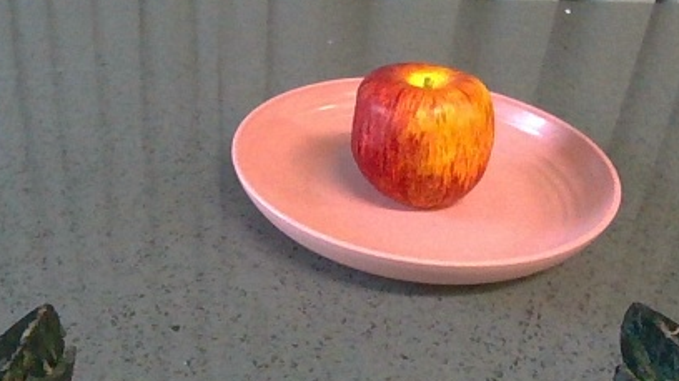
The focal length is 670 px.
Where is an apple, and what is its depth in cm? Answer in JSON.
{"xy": [421, 140], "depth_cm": 29.3}
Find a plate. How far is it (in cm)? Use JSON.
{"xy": [546, 197], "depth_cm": 34.0}
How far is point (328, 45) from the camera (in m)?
0.58
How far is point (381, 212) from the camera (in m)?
0.33
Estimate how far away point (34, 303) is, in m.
0.27
